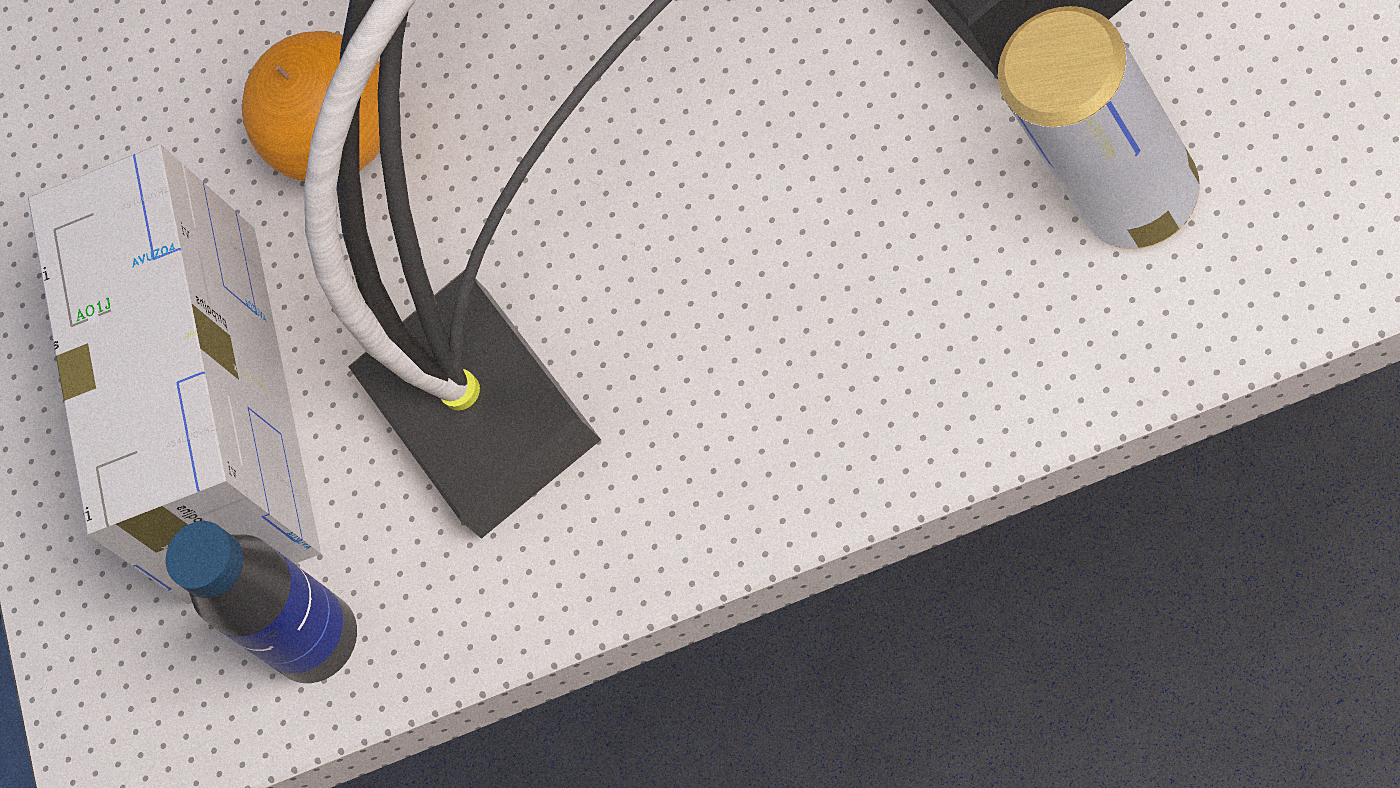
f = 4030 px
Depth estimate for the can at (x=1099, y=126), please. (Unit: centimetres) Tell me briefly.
162 cm, roughly.
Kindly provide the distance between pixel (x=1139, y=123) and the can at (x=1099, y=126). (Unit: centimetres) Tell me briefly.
My estimate is 3 cm.
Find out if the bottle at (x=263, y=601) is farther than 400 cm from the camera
No
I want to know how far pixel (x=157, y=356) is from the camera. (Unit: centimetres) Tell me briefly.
It's 176 cm away.
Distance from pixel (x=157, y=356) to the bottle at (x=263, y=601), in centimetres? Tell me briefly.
Approximately 13 cm.
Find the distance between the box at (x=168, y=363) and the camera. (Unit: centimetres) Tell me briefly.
About 176 cm from the camera.
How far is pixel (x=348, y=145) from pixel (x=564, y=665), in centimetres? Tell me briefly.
Around 25 cm.
